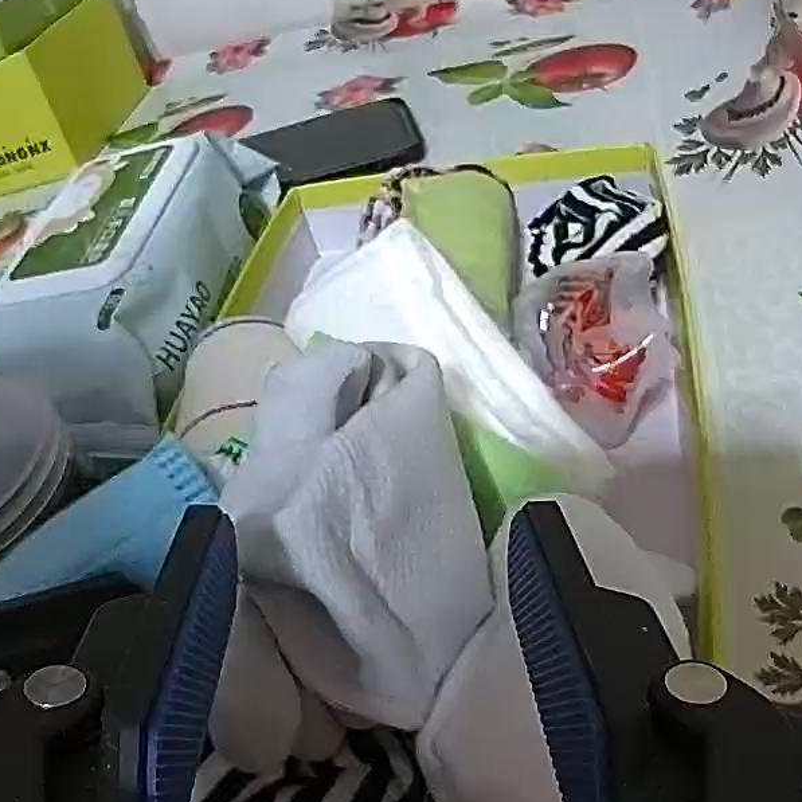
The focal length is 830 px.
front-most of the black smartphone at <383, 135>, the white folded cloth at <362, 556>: white folded cloth
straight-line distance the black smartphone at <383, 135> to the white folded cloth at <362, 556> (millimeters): 319
